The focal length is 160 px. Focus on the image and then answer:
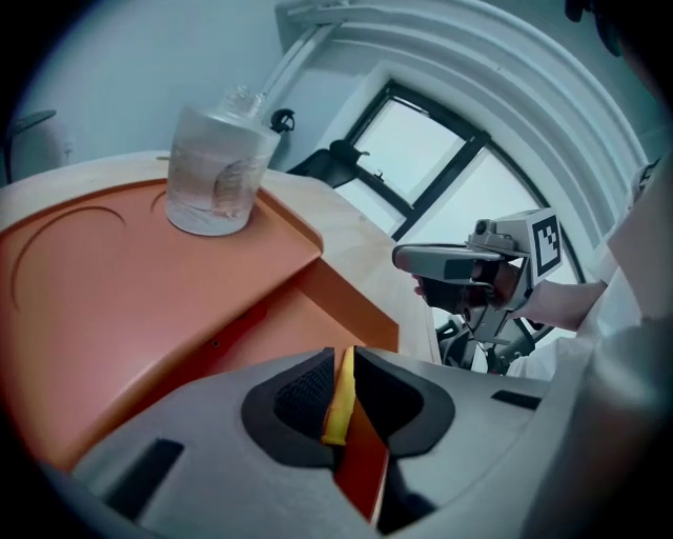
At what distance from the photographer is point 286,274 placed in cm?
10.9

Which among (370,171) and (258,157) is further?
(370,171)

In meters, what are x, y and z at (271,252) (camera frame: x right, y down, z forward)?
(-0.052, -0.013, 0.114)

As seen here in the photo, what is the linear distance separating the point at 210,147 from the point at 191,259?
0.195 ft

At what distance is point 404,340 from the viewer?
25.4cm

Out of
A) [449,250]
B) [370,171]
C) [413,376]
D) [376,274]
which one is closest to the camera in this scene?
[413,376]

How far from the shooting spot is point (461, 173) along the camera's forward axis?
0.915m

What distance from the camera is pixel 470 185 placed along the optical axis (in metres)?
0.924

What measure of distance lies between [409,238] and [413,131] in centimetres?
91.9

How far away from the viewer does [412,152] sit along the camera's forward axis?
1.059 m

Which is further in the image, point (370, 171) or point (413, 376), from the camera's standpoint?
point (370, 171)

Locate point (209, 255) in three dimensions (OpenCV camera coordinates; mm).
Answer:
(-78, -9, 79)

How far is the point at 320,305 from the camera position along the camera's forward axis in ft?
0.616

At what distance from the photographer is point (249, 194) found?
9.1cm

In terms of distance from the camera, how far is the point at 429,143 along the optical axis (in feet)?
3.202

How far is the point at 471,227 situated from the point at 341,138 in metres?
1.308

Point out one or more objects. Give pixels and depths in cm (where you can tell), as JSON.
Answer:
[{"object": "yellow handle", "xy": [339, 404], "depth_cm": 10.8}, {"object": "clear jar", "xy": [217, 174]}, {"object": "orange box", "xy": [148, 304]}]

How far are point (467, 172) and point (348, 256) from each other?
4.262 feet
